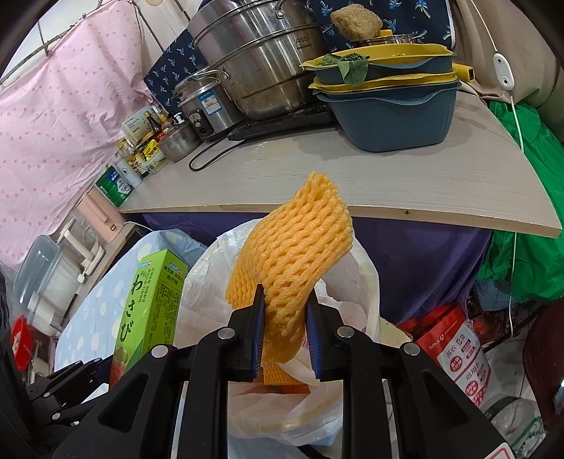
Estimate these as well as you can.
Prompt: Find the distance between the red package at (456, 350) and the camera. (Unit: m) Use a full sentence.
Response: The red package at (456, 350) sits 0.405 m from the camera.

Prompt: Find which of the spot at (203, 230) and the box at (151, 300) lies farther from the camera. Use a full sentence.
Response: Checking the spot at (203, 230) against the box at (151, 300), the farther from the camera turns out to be the spot at (203, 230).

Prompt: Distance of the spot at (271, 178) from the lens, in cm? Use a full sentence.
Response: The z-distance from the camera to the spot at (271, 178) is 34.2 cm.

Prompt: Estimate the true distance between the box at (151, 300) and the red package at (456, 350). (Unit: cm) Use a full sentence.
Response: The box at (151, 300) and the red package at (456, 350) are 71.5 cm apart.

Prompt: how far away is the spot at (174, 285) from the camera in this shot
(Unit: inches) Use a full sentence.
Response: Relative to the camera, the spot at (174, 285) sits at a depth of 6.2 in.

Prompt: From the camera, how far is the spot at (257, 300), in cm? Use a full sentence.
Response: The spot at (257, 300) is at a depth of 9.8 cm.

